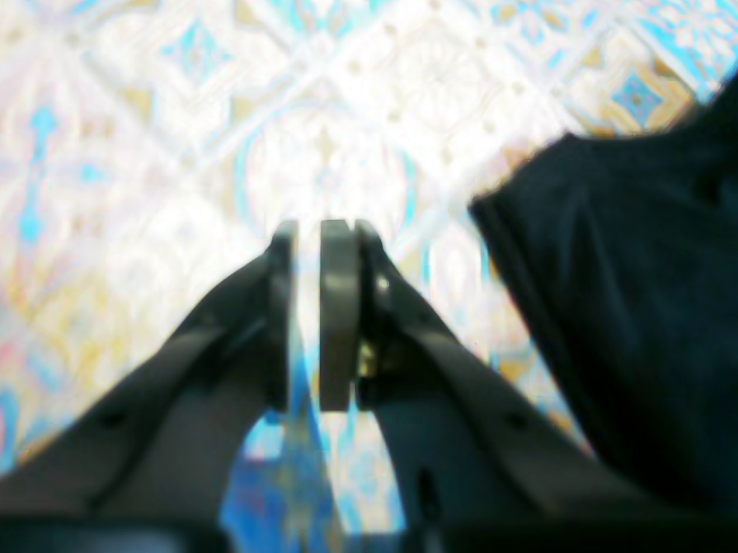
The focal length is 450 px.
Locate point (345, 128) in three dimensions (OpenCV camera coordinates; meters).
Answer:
(-0.012, -0.071, 0.215)

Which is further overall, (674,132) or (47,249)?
(674,132)

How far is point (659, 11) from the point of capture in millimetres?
303

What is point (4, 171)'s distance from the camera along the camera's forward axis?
16.5 centimetres

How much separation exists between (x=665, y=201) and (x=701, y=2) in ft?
0.525

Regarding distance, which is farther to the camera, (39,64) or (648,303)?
(648,303)

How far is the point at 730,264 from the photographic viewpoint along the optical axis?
0.269 m

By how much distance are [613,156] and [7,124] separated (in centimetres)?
29.8

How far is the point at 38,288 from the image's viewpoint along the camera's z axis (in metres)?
0.159

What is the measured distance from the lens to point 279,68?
0.693 ft

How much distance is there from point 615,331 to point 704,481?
0.080 meters

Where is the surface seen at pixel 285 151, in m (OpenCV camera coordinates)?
(-0.039, -0.058, 0.203)

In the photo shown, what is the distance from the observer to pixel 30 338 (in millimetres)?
155

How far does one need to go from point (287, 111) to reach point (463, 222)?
99mm

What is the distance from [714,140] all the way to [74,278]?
0.346m

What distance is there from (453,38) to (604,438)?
218mm

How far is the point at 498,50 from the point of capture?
0.837 ft

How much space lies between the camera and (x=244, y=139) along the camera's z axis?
198 millimetres

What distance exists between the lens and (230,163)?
194 millimetres

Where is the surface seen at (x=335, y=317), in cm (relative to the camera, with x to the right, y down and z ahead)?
(-0.7, 0.9, 9.5)
